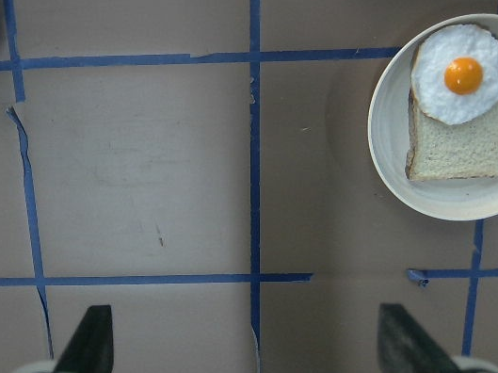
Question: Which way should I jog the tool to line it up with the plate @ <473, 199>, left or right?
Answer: Should be right.

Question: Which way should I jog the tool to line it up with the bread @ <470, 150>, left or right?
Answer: Should be right.

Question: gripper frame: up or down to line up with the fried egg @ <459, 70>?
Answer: Shift up.

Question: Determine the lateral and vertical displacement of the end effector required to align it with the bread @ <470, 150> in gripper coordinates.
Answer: The gripper should go 25.0cm right and 3.7cm up.

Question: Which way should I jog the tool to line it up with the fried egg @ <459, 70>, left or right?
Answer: Should be right.

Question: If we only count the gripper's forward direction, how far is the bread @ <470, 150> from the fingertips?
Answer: I'd say 27.9cm.

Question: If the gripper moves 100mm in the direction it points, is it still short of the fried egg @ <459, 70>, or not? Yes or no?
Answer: Yes.

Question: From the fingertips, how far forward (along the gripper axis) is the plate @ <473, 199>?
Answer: About 29.4cm, forward only.

